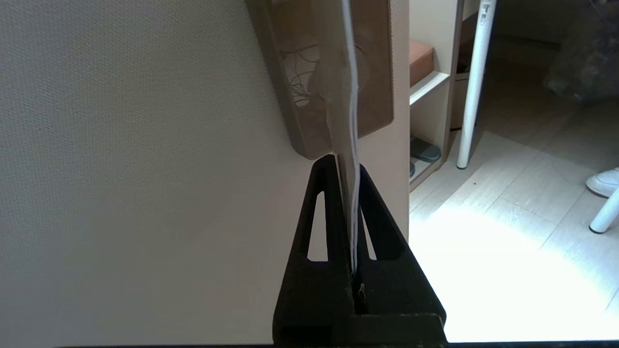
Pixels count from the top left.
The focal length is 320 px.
**distance point (127,127) and the backplate at pixel (374,72)
(Unit: cm) Reply in plain English.**
From point (127,127) to the backplate at pixel (374,72) it is 15.3 centimetres.

**What's the distance from my viewpoint to the backplate at pixel (374,72), in cm? Reply in plain English.**
The camera sees the backplate at pixel (374,72) at a depth of 20.5 centimetres.

**Determine the additional camera distance of point (466,175) over point (117,27). (Unit: cm) Reply in plain English.**
Measured from the camera, point (466,175) sits behind point (117,27) by 111.6 centimetres.

**Relative to the camera, is point (127,127) farther off than point (274,245)? Return a boolean.**
false

**How long would a straight line from point (308,51) to point (435,263) be, in cm? Reply in plain English.**
The direct distance between point (308,51) and point (435,263) works out to 102.5 centimetres.

